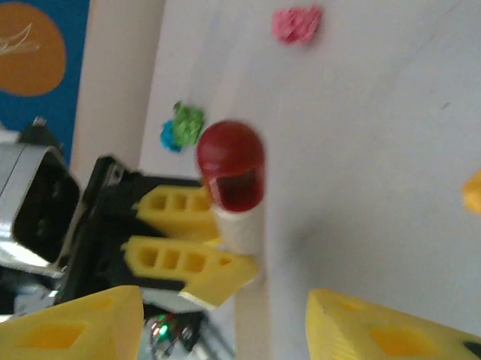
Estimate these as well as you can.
Looking at the picture, what's the actual width of the pink scrap near (295, 24)?
[A] 3 cm [B] 2 cm [C] 8 cm [D] 5 cm
Answer:
A
Find the distance between the pink scrap near (295, 24) and the camera.
[A] 32 cm [B] 23 cm [C] 16 cm [D] 12 cm
Answer:
A
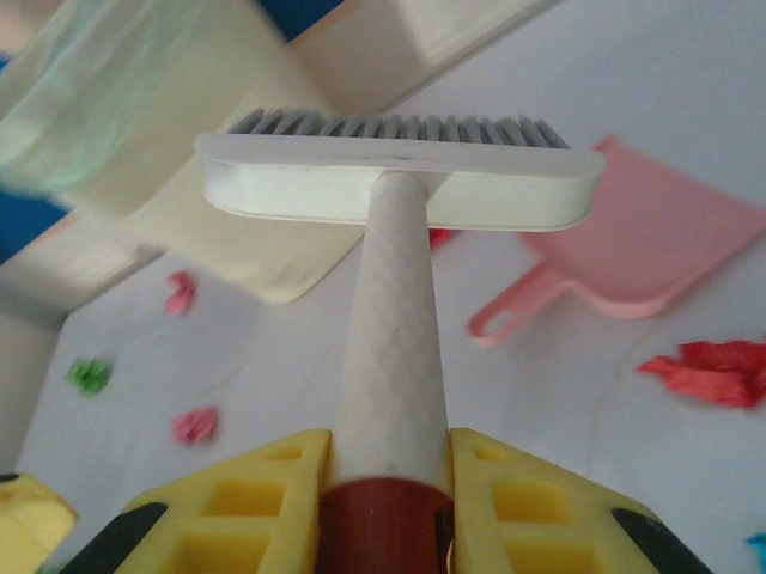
Find the distance between the red scrap near (722, 373) and the camera.
[A] 42 cm [B] 26 cm
Answer:
B
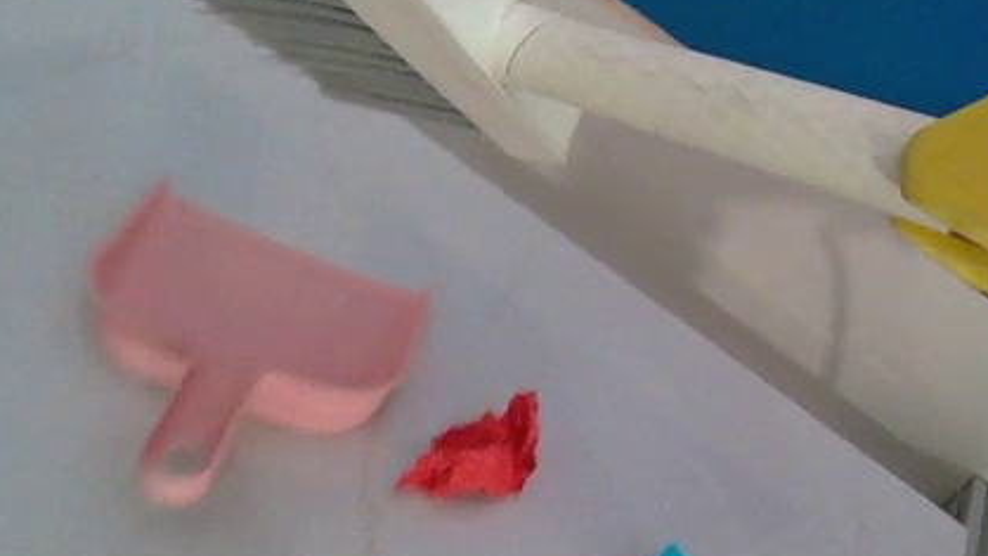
Find the distance between the red crumple near (481, 457) and the camera.
[A] 75 cm [B] 41 cm [C] 254 cm [D] 138 cm
Answer:
B
